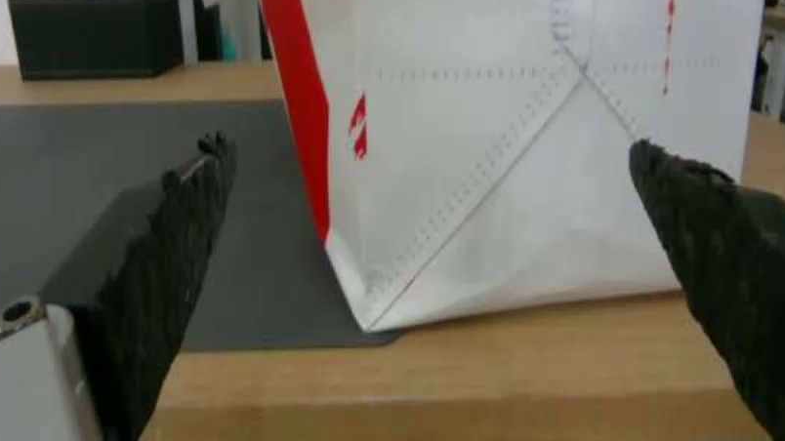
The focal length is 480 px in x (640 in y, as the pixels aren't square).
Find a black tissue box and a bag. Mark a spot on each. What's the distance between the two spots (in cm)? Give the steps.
Black tissue box: at (95, 31), depth ≈ 70.2 cm
Bag: at (509, 47), depth ≈ 20.1 cm
Offset in the image plane ≈ 50.6 cm
Depth offset = 70.2 − 20.1 = 50.1 cm
Distance = √(offset in the image plane² + depth offset²) = √(50.6² + 50.1²) = 71.2 cm
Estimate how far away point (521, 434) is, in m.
0.197
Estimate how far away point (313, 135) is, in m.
0.227
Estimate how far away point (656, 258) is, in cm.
22.6
